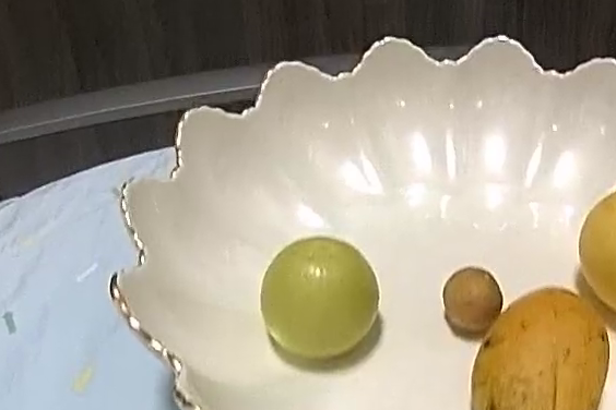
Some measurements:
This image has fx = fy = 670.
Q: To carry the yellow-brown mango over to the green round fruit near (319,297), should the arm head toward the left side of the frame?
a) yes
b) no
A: a) yes
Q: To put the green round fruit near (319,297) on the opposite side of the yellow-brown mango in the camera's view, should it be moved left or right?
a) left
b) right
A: b) right
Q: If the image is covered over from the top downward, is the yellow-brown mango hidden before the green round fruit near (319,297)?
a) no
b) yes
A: a) no
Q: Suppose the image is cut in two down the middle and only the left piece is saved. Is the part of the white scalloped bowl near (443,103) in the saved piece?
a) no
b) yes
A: a) no
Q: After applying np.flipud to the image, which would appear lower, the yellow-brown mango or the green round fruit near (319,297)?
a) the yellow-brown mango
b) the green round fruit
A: b) the green round fruit
